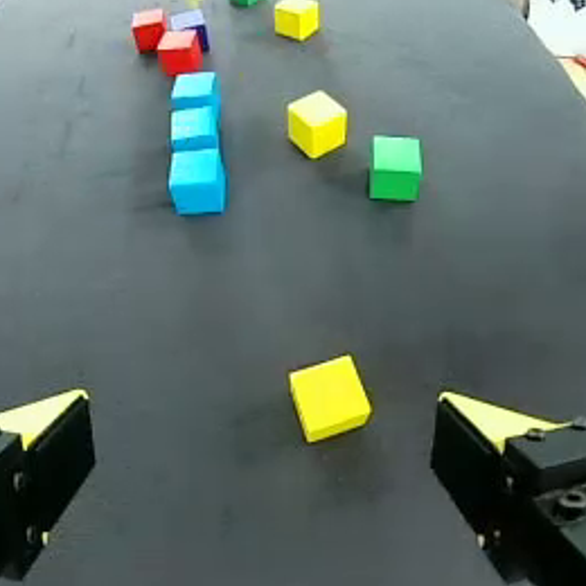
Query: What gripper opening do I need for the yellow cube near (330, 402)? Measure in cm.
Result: 3.2cm
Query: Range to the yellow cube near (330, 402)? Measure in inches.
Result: 8.0in
